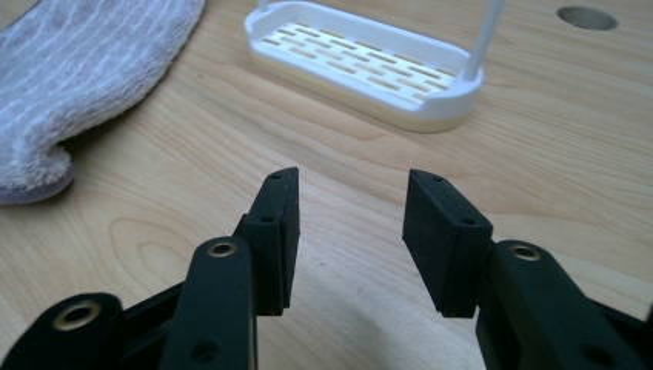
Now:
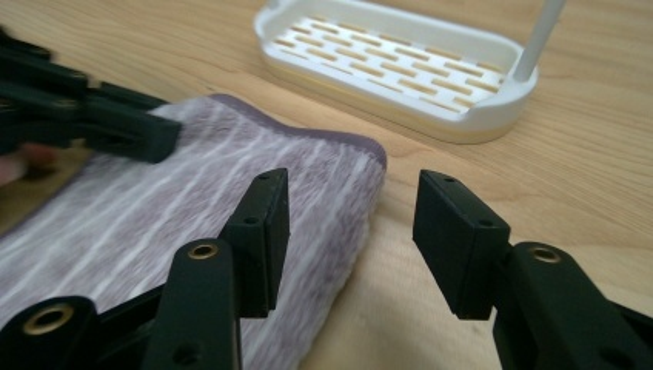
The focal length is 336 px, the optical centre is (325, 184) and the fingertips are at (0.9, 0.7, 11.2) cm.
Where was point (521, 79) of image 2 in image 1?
[468, 79]
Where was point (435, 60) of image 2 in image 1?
[401, 64]
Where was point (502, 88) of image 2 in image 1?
[453, 85]
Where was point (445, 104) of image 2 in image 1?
[407, 97]
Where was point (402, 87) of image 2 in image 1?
[371, 82]
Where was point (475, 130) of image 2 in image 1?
[430, 119]
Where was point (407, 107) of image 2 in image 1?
[374, 98]
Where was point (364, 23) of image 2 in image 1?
[342, 31]
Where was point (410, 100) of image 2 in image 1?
[377, 93]
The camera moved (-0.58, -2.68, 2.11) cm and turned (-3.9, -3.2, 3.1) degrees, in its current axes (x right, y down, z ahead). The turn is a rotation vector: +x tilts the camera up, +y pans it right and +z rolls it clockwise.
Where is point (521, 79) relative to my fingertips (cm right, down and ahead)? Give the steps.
Match in image 1: (468, 79)
Lens distortion: small
Without the rotation = (468, 79) rotated by (3.9, 3.2, -3.1) degrees = (488, 42)
Disparity in y = 42 − 79 = -37 px
Pixels from centre = 42 − 184 = -142 px
Depth = (focal length × move down − pixels from centre × move ahead) ÷ disparity = (336 × (-2.68) − (-142) × 2.11) ÷ (-37) = (-900.48 − (-299.62)) ÷ (-37) = -600.86 ÷ (-37) = 16.2 cm
Right of the camera = (x − centre x) × depth ÷ focal length = (521 − 325) × 16.2 ÷ 336 = 9.4 cm
Down from the camera = (y − centre y) × depth ÷ focal length = (79 − 184) × 16.2 ÷ 336 = -5.1 cm
Offset = (right, down, depth) − fingertips = (9.4, -5.1, 16.2) − (0.9, 0.7, 11.2) = (8.5, -5.8, 5.0) cm
Between the fingers? no
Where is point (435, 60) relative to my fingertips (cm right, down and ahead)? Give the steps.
Match in image 1: (401, 64)
Lens distortion: small
Without the rotation = (401, 64) rotated by (3.9, 3.2, -3.1) degrees = (416, 31)
Disparity in y = 31 − 60 = -29 px
Pixels from centre = 31 − 184 = -153 px
Depth = (focal length × move down − pixels from centre × move ahead) ÷ disparity = (336 × (-2.68) − (-153) × 2.11) ÷ (-29) = (-900.48 − (-322.83)) ÷ (-29) = -577.65 ÷ (-29) = 19.9 cm
Right of the camera = (x − centre x) × depth ÷ focal length = (435 − 325) × 19.9 ÷ 336 = 6.5 cm
Down from the camera = (y − centre y) × depth ÷ focal length = (60 − 184) × 19.9 ÷ 336 = -7.3 cm
Offset = (right, down, depth) − fingertips = (6.5, -7.3, 19.9) − (0.9, 0.7, 11.2) = (5.6, -8.0, 8.7) cm
Between the fingers? no
